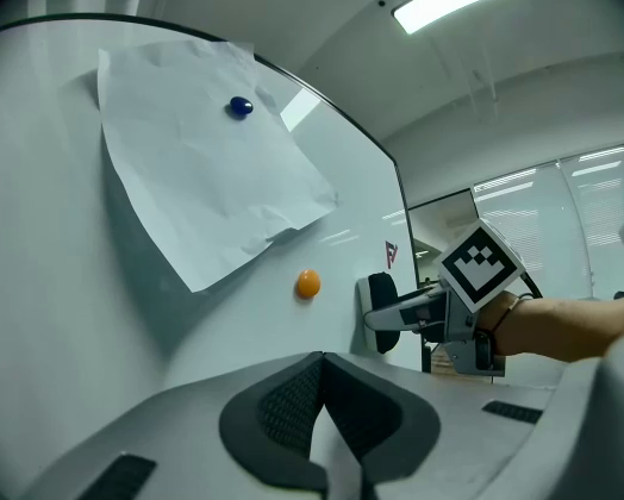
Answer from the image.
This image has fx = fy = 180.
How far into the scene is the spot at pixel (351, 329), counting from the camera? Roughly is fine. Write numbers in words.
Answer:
twenty-three centimetres
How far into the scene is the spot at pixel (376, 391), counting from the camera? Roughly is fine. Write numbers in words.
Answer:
six centimetres
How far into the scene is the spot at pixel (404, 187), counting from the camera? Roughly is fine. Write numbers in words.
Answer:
two hundred twenty-nine centimetres
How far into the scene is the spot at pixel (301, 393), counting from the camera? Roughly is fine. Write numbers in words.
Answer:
seven centimetres
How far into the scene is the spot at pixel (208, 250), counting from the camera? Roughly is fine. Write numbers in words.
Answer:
twelve centimetres
